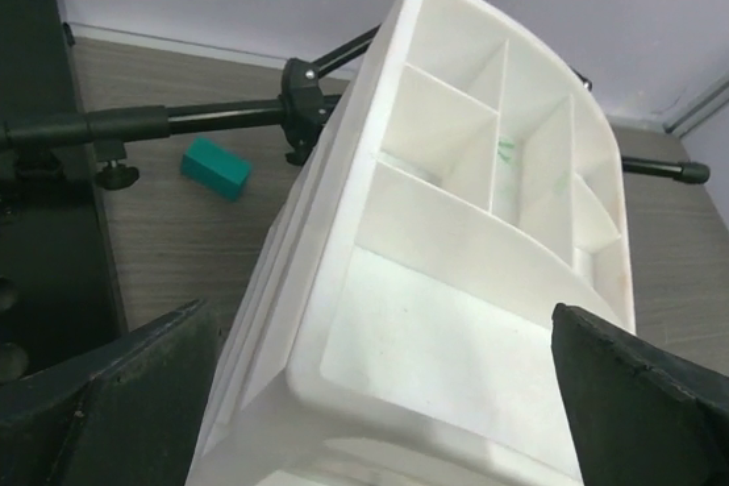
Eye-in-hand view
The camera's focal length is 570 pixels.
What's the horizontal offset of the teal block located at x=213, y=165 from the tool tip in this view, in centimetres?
Estimate: 14.1 cm left.
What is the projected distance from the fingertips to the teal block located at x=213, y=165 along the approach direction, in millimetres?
261 mm from the fingertips.
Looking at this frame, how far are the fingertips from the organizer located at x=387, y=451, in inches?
Around 2.1 in to the organizer located at x=387, y=451.
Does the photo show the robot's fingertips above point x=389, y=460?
Yes.
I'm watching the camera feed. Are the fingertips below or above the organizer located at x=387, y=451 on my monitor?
The fingertips appear above the organizer located at x=387, y=451 in the picture.
